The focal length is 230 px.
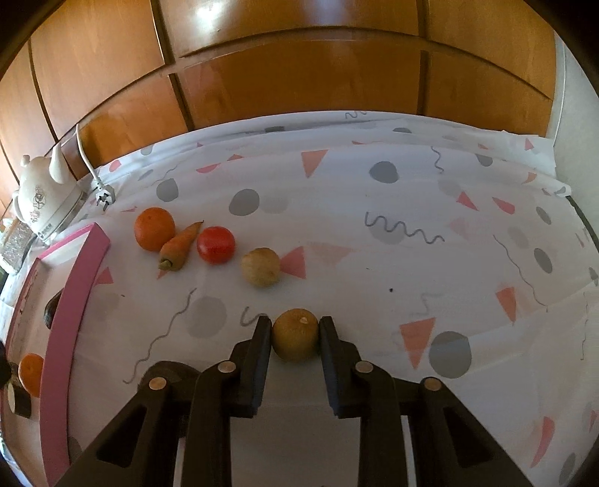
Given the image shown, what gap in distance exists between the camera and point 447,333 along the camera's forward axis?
11.1cm

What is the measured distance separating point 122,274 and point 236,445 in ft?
0.57

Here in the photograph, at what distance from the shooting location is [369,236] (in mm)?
166

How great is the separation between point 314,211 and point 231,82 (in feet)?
0.87

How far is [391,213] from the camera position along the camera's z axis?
177 millimetres

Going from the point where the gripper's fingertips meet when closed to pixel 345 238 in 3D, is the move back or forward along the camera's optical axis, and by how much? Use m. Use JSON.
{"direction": "forward", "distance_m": 0.038}

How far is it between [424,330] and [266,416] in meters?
0.10

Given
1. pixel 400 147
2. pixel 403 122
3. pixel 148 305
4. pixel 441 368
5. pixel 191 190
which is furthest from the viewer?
pixel 403 122

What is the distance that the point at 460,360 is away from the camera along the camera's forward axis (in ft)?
0.32

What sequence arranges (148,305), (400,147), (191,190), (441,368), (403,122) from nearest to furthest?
(441,368), (148,305), (400,147), (191,190), (403,122)

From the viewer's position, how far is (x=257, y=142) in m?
0.28

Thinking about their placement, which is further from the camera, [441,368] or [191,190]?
[191,190]

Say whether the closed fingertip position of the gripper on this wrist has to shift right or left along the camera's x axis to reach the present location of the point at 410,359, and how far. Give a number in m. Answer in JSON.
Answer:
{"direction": "right", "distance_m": 0.063}

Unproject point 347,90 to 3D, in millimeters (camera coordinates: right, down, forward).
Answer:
(80, -257, 270)

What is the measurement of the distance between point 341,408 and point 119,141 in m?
0.52

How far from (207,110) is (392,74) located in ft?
0.97

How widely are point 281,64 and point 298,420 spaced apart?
0.39 m

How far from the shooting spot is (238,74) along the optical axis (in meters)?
0.25

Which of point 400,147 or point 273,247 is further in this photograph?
point 400,147

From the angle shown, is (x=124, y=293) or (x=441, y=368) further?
(x=124, y=293)

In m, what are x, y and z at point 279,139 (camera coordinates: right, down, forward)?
(-0.019, -0.163, 0.277)

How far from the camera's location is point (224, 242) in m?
0.16

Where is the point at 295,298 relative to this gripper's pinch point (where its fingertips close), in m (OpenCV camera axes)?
(0.000, -0.013, 0.013)

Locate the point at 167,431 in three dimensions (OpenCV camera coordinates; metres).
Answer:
(-0.040, 0.054, 0.050)

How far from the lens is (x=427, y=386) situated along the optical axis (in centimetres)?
6.4

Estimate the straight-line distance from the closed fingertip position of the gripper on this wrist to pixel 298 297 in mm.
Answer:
19

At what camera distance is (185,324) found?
136 millimetres
